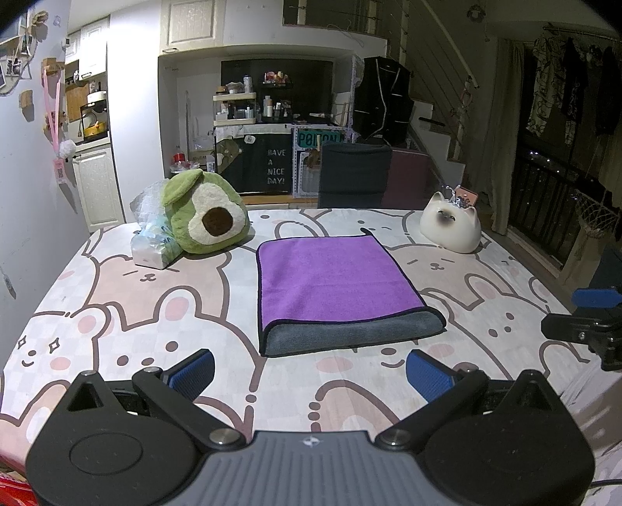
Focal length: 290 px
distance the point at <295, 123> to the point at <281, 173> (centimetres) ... 43
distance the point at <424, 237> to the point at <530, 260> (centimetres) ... 241
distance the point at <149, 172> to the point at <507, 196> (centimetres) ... 345
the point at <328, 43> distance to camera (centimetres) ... 155
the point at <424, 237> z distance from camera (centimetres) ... 74
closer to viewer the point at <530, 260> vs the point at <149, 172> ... point at <149, 172>
